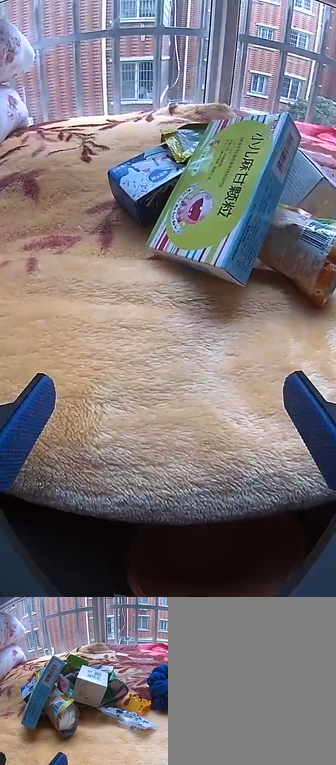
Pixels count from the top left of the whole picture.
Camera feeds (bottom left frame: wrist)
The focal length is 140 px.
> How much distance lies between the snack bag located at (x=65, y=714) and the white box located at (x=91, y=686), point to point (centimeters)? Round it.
Around 8 centimeters, point to point.
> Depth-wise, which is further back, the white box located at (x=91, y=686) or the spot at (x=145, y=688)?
The spot at (x=145, y=688) is farther.
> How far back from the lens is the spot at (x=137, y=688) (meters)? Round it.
Roughly 0.36 meters.
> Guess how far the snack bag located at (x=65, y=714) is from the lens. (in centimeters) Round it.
About 22 centimeters.
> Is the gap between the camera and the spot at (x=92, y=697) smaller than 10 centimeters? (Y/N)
N
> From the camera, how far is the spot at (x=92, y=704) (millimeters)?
Maybe 301 millimeters.
